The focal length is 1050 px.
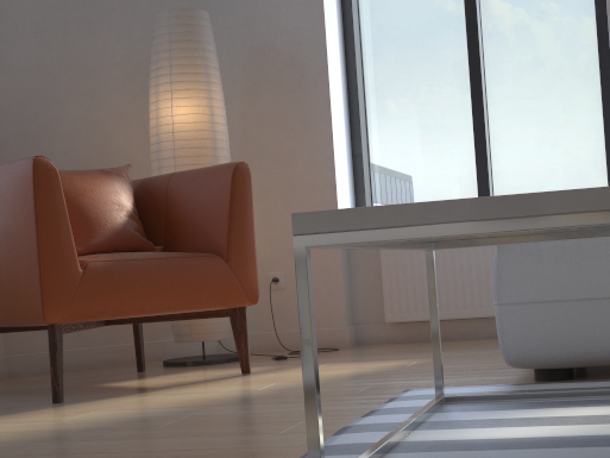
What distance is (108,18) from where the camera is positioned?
5.00 m

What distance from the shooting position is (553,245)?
2.90 metres

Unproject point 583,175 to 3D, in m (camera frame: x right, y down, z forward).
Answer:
(1.36, -0.26, 5.09)

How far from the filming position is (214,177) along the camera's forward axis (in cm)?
398

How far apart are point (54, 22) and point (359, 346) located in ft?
6.67

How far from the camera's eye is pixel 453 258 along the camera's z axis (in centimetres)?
484

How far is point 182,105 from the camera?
15.1 feet

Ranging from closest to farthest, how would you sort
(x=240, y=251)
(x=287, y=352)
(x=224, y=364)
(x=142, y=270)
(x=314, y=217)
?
(x=314, y=217), (x=142, y=270), (x=240, y=251), (x=224, y=364), (x=287, y=352)

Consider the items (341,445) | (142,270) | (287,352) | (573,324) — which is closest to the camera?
(341,445)

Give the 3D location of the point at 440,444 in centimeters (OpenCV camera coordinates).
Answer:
(26, 41, 198)

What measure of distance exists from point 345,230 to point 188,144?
3.11m

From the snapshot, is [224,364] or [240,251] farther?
[224,364]

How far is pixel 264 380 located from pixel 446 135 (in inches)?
82.1

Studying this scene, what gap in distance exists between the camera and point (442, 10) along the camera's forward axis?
5315 mm

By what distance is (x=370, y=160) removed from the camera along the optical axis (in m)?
5.41

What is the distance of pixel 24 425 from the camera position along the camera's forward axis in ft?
9.57

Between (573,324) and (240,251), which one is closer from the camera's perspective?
(573,324)

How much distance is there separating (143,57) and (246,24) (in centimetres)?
52

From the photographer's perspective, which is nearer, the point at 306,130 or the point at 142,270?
the point at 142,270

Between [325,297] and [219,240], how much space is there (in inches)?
46.8

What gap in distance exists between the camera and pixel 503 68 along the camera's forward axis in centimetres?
522

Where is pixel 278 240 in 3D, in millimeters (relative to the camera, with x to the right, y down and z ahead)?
(-122, 57, 5053)

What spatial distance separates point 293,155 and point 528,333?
2.34m
